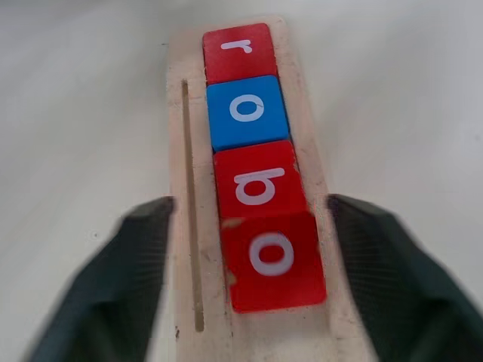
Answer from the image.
> Is the red block near (267,222)'s width under 0.013 metres?
no
> The red block near (267,222): how long, in m?
approximately 0.055 metres
> Next, the distance between the red block near (267,222) and the wooden tray near (326,332). Answer in m.
approximately 0.039 metres
